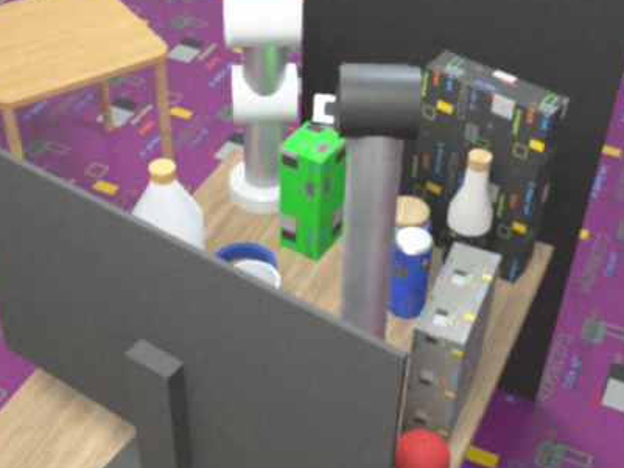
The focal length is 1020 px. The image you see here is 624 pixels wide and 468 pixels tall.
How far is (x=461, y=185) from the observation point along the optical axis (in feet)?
4.801

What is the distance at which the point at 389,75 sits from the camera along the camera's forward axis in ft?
2.923

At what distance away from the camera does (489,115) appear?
1.365 m

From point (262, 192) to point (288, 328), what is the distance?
740 millimetres

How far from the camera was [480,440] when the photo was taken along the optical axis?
2145 millimetres

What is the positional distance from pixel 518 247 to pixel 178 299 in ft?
2.169

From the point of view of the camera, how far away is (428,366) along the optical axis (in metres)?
1.189

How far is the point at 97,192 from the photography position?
107.43 inches

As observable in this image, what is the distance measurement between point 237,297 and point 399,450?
413 mm

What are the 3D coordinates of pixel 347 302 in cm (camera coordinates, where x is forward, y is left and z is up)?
(102.4, -3.6, -6.9)

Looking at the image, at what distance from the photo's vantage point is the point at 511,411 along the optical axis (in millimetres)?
2206

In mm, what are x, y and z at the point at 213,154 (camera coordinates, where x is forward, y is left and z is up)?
(2866, 276, 224)

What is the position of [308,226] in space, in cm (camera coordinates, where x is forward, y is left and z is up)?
(149.5, 0.5, 1.1)

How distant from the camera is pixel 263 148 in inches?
61.04

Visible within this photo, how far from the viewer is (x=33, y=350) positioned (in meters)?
1.194
